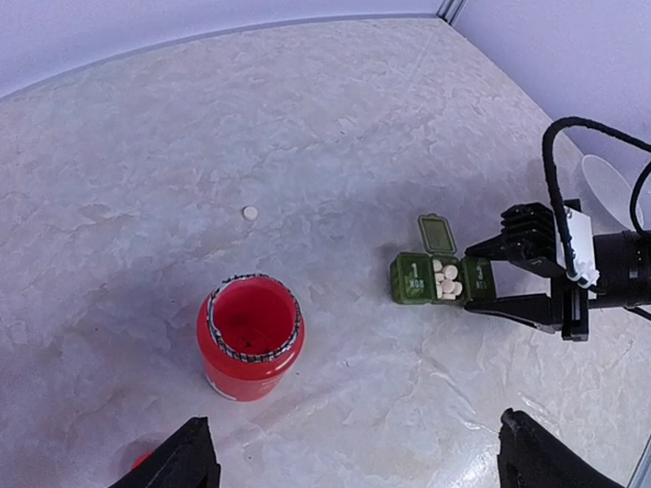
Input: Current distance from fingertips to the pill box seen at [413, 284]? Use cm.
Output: 20.7
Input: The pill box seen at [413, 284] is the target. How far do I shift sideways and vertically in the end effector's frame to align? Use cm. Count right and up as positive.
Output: 4.6, -6.9
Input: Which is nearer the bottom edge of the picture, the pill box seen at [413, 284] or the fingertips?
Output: the fingertips
